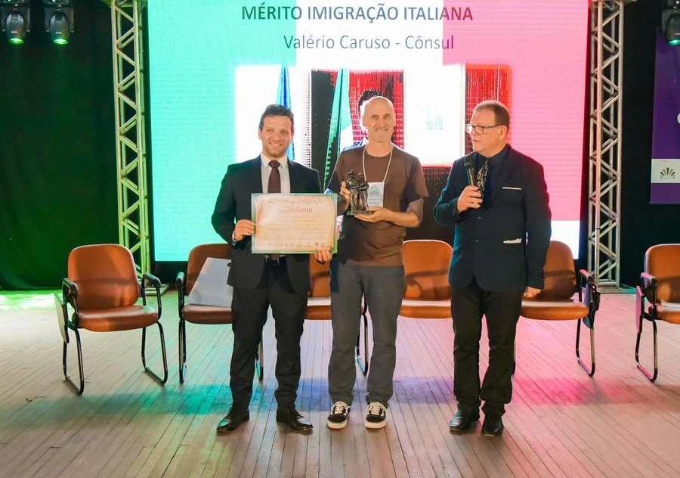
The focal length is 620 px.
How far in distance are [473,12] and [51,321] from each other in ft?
19.0

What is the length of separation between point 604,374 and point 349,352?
209 centimetres

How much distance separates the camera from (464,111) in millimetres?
7430

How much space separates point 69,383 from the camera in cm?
428

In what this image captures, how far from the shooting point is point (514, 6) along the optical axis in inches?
290

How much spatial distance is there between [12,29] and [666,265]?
7.16 m

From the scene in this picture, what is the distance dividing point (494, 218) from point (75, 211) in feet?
21.0

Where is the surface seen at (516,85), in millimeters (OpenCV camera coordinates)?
(2098, -1820, 7422)

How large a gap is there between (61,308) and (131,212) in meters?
3.53

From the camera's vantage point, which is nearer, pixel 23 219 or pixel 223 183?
pixel 223 183

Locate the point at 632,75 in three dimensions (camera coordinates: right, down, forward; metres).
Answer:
(3.70, -2.07, 7.89)

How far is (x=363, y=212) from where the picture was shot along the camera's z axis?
3096mm

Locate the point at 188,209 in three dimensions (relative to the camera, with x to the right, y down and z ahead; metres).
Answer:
(-1.83, -0.35, 7.55)

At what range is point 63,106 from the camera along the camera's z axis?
7.87 m

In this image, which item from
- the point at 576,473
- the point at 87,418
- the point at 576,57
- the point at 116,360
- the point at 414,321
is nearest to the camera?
the point at 576,473

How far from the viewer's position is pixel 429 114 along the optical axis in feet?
24.3

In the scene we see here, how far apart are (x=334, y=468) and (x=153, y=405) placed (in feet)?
4.67

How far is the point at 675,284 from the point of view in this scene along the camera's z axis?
15.1ft

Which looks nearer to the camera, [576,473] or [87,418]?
[576,473]

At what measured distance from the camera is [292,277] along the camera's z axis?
10.8 feet

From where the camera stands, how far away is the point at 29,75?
7.84m

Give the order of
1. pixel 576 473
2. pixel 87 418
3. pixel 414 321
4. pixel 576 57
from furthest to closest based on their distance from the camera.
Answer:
pixel 576 57 > pixel 414 321 > pixel 87 418 > pixel 576 473

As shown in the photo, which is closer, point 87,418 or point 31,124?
point 87,418
